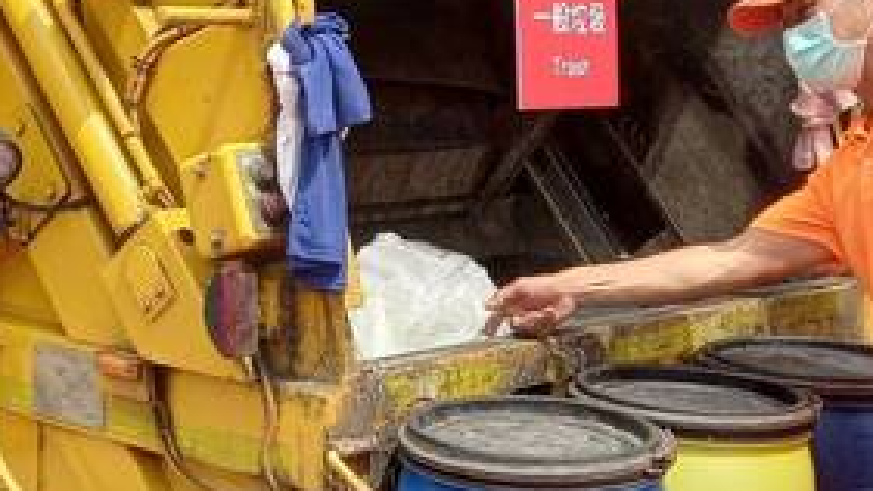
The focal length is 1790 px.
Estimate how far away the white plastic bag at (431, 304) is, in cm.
332.6
